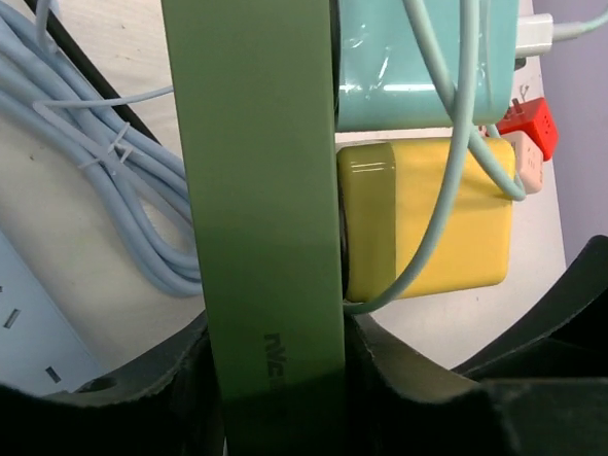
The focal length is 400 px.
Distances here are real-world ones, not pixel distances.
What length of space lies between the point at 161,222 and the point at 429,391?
0.19 meters

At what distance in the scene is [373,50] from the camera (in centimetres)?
7.7

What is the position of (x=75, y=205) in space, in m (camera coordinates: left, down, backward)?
(0.113, -0.011, -0.199)

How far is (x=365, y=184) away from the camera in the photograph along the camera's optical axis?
0.281ft

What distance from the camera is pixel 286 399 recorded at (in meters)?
0.09

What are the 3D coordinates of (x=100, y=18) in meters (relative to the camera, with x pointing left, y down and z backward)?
(0.109, -0.113, -0.217)

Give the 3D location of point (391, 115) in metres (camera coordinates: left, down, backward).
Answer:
(-0.018, -0.023, -0.082)

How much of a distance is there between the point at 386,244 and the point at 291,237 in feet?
0.08

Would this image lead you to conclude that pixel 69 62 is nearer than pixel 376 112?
No

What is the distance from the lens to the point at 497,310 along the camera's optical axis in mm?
471

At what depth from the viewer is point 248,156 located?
7.0cm

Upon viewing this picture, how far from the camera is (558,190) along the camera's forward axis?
698mm

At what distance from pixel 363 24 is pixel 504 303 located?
490 millimetres

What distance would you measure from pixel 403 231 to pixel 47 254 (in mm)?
175

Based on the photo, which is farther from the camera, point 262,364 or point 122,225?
point 122,225

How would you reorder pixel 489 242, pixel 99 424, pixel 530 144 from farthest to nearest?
pixel 530 144
pixel 489 242
pixel 99 424

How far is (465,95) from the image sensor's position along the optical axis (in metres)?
0.07

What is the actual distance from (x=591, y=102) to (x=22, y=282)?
808mm

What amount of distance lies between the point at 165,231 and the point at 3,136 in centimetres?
8.5

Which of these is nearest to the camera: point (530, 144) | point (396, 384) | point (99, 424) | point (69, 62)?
point (99, 424)

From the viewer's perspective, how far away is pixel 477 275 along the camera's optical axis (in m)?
0.09

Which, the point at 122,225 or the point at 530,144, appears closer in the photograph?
the point at 122,225

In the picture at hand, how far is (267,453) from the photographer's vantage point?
0.292 feet
